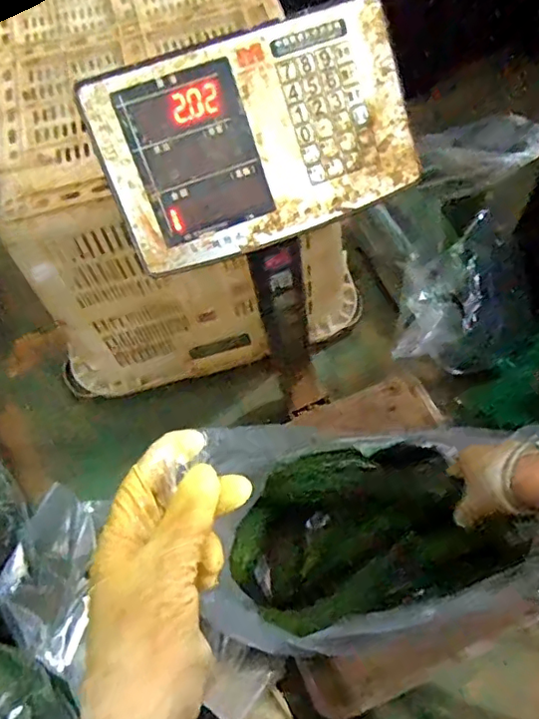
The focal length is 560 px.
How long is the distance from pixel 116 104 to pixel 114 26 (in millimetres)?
418

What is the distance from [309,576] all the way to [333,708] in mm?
137

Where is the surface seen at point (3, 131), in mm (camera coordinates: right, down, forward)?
(-310, -266, 659)

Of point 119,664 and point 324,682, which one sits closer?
point 119,664

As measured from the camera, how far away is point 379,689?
24.92 inches

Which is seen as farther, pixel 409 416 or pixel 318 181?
pixel 409 416

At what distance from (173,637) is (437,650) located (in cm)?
48.1

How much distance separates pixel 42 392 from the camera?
0.896 meters

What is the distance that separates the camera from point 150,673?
25.6 cm

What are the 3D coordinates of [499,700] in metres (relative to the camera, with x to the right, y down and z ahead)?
(0.282, 0.418, 0.693)

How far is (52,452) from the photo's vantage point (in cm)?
88.7

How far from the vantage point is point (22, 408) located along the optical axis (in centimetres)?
88.1

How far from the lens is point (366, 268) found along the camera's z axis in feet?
3.068

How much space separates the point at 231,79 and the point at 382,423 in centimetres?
48.8

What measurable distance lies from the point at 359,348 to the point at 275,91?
0.537m

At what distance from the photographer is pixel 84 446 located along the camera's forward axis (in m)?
0.909

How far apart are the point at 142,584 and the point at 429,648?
1.590ft

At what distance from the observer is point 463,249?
78.7cm

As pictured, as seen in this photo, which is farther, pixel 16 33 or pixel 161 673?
pixel 16 33

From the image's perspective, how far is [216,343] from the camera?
0.848 meters

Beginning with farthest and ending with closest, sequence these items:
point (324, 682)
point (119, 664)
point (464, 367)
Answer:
point (464, 367) → point (324, 682) → point (119, 664)

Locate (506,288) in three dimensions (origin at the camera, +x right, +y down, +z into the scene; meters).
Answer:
(0.347, -0.103, 0.816)

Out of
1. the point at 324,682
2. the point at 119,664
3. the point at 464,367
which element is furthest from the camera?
the point at 464,367
